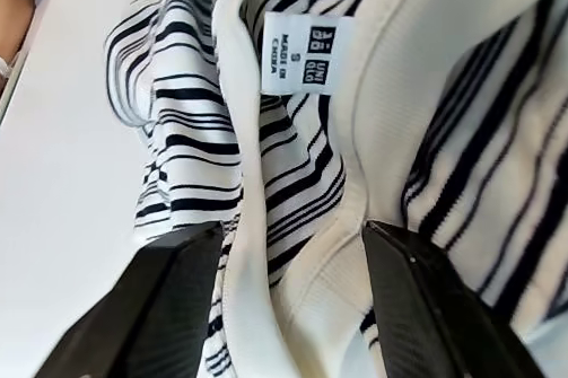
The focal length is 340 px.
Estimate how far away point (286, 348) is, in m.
0.103
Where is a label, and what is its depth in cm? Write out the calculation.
Location: (303, 52)
Opposite edges: (303, 93), (308, 15)
Apparent size = √((308 - 303)² + (93 - 15)²) = 78 px
Actual size ≈ 2.4 cm
Distance from the camera = focal length × actual size / apparent size = 340 × 2.4 / 78 = 10.5 cm
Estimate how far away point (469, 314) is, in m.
0.060
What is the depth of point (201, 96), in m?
0.141
